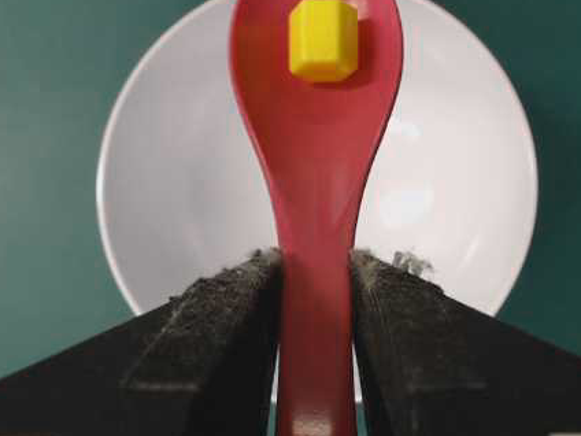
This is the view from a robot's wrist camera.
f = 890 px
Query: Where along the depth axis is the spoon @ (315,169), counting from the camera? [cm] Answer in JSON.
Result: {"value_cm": 17.2}
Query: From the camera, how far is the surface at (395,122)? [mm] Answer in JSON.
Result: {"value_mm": 365}
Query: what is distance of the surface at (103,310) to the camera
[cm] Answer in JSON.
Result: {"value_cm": 38.1}
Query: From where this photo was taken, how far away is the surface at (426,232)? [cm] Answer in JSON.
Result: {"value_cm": 35.4}
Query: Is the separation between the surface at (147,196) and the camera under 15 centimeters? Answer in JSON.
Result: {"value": false}
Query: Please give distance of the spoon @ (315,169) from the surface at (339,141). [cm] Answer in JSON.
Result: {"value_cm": 0.7}
